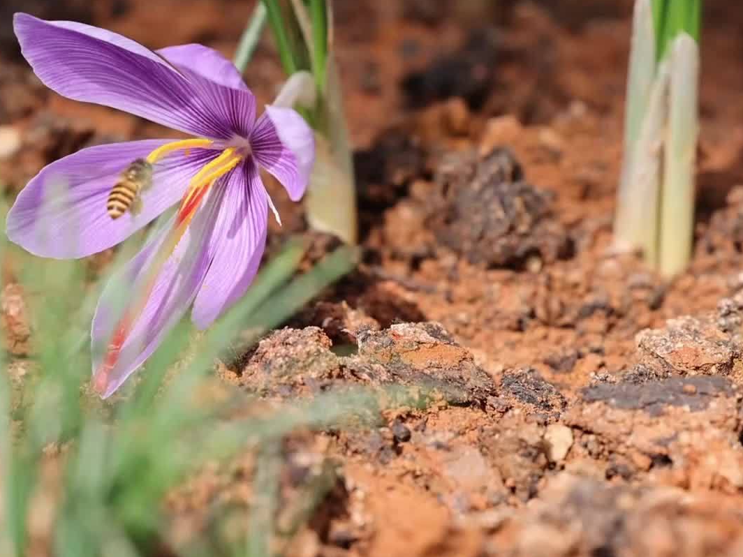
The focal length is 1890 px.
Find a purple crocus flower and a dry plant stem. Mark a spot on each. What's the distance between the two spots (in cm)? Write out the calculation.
Purple crocus flower: pixel (177, 183), depth ≈ 33.6 cm
Dry plant stem: pixel (642, 80), depth ≈ 36.0 cm
Offset across the image ≈ 9.0 cm
Depth offset = 36.0 - 33.6 = 2.4 cm
Total distance = sqrt(offset across the image^2 + depth offset^2) = sqrt(9.0^2 + 2.4^2) = 9.3 cm
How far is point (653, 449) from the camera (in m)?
0.307
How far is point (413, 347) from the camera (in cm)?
33.8
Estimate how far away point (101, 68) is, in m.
0.328
